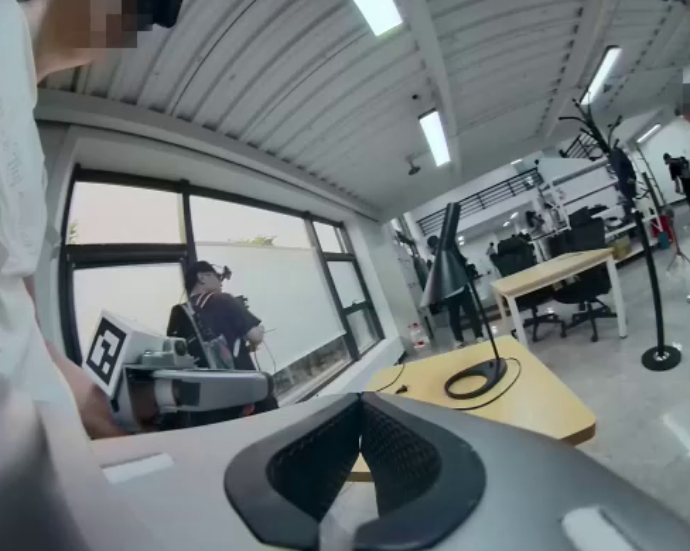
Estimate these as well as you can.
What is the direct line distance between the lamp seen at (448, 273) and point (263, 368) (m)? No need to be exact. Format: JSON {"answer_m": 1.8}
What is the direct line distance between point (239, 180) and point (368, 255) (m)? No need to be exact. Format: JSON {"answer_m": 2.3}
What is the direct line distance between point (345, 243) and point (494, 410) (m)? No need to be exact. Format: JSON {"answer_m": 3.5}
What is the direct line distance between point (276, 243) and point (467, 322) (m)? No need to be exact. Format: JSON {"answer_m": 3.4}
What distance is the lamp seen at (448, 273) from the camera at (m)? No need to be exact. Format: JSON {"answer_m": 0.5}
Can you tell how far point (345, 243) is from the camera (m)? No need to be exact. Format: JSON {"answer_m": 3.8}
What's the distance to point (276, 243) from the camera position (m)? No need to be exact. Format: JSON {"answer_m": 2.5}
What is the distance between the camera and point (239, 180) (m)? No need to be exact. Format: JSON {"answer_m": 2.0}
